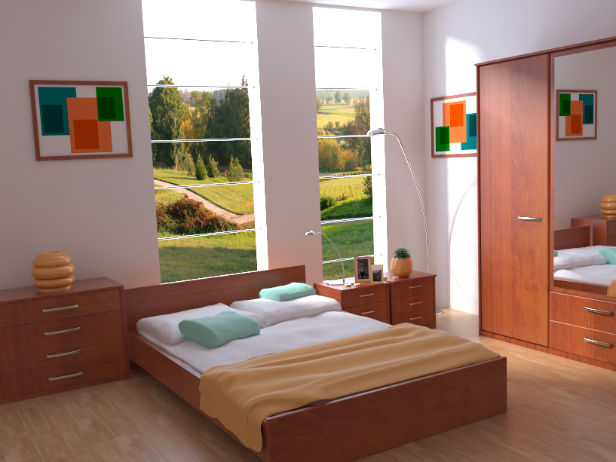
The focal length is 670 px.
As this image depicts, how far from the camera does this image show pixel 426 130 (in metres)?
6.02

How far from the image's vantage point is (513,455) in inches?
120

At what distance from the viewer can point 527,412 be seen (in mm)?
3537

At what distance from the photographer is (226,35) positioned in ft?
23.4

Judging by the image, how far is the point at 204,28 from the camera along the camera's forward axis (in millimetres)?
7022

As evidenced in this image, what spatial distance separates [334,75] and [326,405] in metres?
5.24

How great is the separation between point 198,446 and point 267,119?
2.74 metres

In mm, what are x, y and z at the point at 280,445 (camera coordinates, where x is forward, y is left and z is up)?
(2816, 118, -907)

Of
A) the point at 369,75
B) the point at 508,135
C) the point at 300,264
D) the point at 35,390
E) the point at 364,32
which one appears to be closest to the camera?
the point at 35,390

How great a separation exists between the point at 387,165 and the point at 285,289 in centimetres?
170

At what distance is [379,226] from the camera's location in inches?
235

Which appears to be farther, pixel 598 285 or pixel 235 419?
pixel 598 285

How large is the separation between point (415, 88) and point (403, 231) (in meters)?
1.27

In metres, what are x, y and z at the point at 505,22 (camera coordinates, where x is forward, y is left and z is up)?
(5.18, -1.50, 1.59)

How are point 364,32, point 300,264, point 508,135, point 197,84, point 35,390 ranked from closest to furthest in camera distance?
point 35,390
point 508,135
point 300,264
point 197,84
point 364,32

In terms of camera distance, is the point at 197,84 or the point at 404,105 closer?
the point at 404,105

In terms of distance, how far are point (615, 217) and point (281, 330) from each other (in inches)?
83.2

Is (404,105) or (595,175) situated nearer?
(595,175)

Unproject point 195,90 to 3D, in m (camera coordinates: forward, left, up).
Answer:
(7.03, 1.19, 1.48)

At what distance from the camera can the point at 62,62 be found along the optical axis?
14.3ft

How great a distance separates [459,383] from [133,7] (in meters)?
3.25

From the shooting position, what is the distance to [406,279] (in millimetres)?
5105

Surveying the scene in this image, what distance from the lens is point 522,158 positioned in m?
4.59
